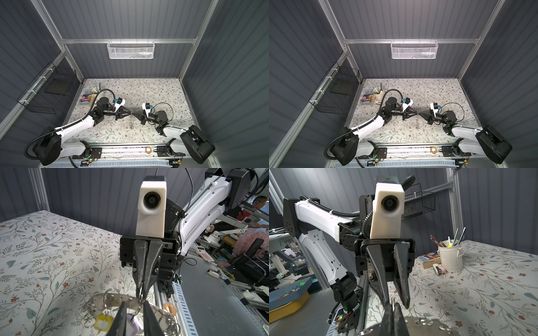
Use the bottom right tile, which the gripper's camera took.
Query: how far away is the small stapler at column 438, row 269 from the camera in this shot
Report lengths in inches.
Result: 20.1 inches
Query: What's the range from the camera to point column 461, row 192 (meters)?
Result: 0.722 meters
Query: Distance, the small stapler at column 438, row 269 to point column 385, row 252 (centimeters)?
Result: 40.2 centimeters
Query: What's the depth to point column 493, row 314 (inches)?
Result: 11.9 inches
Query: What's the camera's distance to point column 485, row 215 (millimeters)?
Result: 631 millimeters
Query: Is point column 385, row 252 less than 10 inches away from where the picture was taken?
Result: yes
